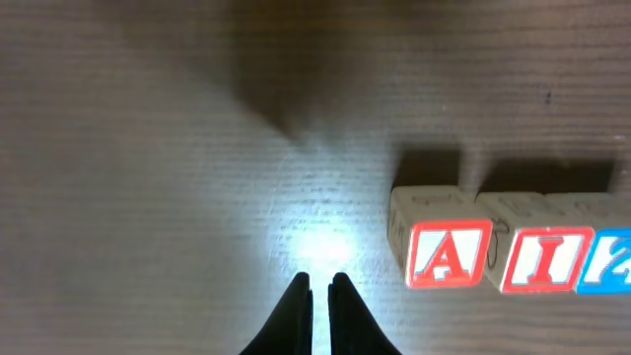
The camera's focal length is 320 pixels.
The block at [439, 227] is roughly 3.9 cm across.
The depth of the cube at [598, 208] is 12.9 cm.
